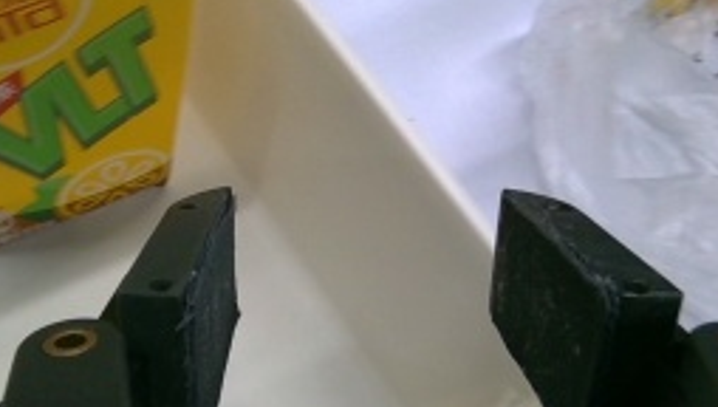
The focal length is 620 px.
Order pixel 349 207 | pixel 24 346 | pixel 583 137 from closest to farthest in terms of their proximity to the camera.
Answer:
pixel 24 346 < pixel 349 207 < pixel 583 137

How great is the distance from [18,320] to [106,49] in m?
0.088

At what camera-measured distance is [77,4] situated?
0.121m

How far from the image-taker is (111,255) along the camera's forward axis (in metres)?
0.187

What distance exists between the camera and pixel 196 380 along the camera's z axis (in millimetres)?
75

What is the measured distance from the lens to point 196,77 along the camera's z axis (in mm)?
210

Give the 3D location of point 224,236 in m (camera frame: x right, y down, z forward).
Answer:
(-0.021, 0.005, 0.096)

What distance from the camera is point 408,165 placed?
14.8cm

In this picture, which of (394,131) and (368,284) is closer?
(394,131)

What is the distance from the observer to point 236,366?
18.5 centimetres

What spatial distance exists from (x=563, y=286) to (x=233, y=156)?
153mm

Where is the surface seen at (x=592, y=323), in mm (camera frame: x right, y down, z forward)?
(28, 15, 77)

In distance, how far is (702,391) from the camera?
6.7cm

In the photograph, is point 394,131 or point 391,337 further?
point 391,337

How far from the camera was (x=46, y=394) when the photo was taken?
0.059 m

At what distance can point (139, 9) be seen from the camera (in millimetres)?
131

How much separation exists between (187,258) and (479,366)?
9.8 centimetres

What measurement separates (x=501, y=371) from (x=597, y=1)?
0.603ft

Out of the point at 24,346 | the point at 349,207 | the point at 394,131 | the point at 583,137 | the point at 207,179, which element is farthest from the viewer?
the point at 583,137

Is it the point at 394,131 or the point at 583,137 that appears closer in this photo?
the point at 394,131

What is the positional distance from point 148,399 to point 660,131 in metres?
0.280

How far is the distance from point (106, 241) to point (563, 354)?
0.151 metres

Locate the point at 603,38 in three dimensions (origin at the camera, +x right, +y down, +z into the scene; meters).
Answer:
(0.101, -0.069, 0.268)
